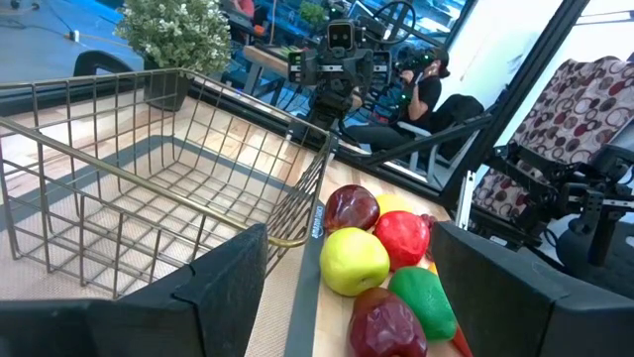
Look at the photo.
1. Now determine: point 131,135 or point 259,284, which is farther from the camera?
point 131,135
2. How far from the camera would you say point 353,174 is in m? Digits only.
0.747
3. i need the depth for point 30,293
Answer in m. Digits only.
0.219
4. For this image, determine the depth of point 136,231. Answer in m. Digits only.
0.305
